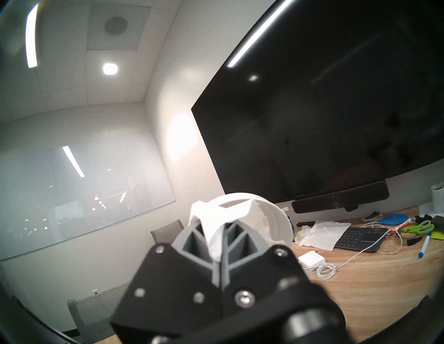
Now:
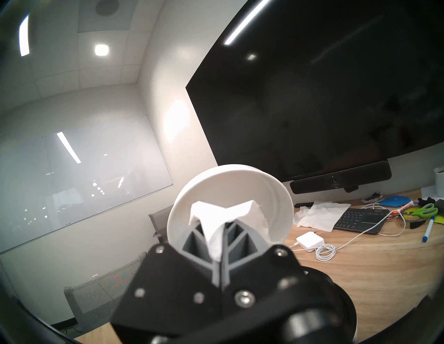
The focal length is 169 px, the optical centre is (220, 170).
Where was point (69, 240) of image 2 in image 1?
[69, 253]
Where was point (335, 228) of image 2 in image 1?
[336, 247]
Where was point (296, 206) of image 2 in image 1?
[298, 225]
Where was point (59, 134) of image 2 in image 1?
[65, 148]
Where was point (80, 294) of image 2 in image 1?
[82, 308]
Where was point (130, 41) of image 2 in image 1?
[138, 61]
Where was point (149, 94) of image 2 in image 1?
[155, 112]
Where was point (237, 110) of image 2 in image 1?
[240, 131]
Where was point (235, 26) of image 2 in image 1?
[239, 52]
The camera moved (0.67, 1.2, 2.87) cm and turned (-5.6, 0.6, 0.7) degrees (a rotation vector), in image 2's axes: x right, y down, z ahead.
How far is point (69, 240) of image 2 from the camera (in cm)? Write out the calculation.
In image 1: (69, 253)
Lens distortion: too large to triangulate
Depth ≈ 169.1 cm
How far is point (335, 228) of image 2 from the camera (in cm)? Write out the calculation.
In image 1: (336, 247)
Lens distortion: too large to triangulate
Depth ≈ 63.9 cm
